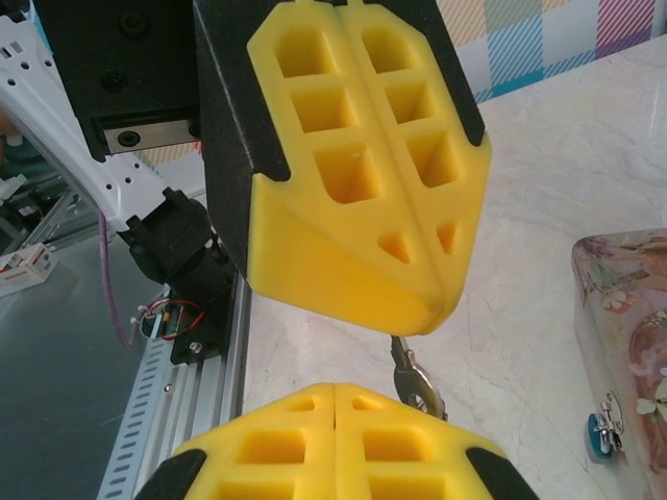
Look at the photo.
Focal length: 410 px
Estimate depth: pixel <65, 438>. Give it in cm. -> I'd say 44.1 centimeters.
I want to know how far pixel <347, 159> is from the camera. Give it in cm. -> It's about 7.2 centimeters away.
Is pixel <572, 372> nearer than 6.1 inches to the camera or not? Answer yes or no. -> No.
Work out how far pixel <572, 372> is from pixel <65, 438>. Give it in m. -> I'd say 0.502 meters.
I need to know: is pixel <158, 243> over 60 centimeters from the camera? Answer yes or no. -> No.
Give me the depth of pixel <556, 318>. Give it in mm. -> It's roughly 341 millimeters from the lens.
